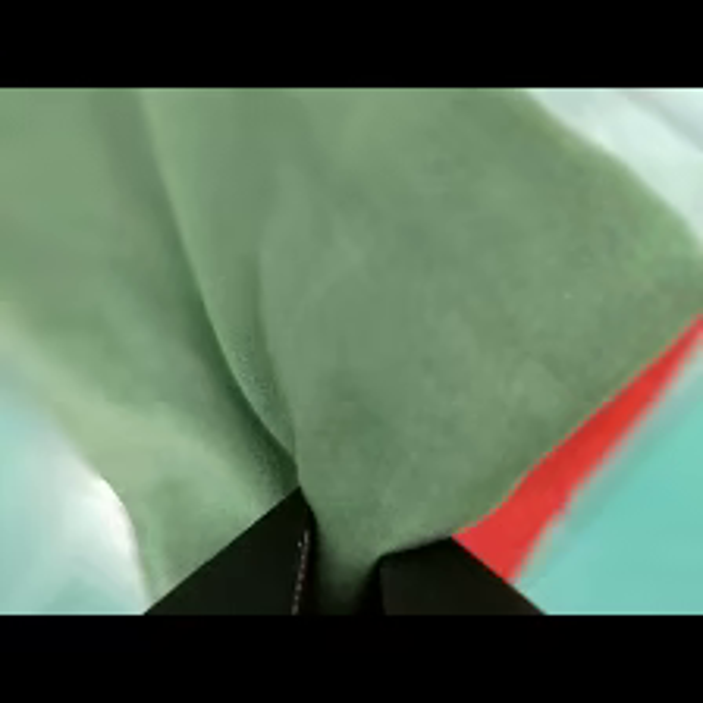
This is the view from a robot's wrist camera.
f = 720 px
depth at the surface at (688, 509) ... 39 centimeters
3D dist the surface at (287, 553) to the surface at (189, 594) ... 2 centimeters
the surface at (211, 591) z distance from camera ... 11 centimeters
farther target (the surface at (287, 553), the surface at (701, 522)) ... The surface at (701, 522)
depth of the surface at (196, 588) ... 11 centimeters
